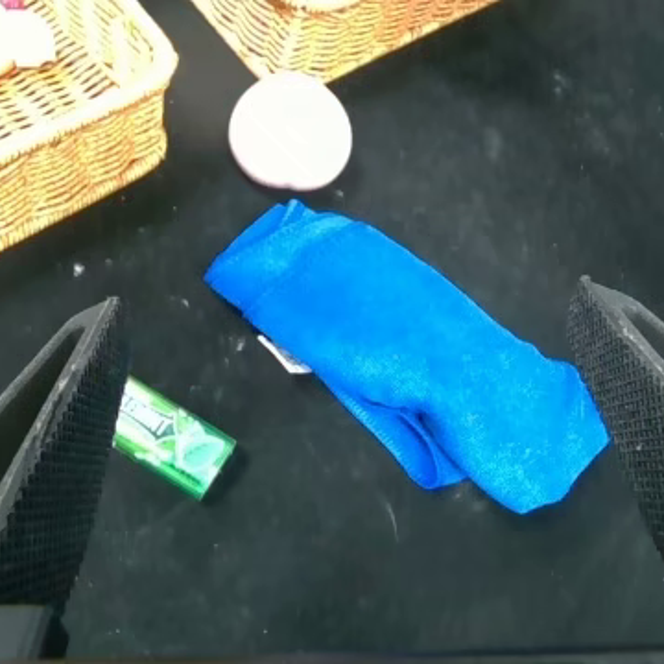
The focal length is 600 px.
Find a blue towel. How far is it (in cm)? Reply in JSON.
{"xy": [478, 412], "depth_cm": 26.6}
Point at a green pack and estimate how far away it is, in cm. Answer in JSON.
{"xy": [166, 436], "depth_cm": 26.5}
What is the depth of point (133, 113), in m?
0.29
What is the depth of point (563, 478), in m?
0.27
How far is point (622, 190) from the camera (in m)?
0.42
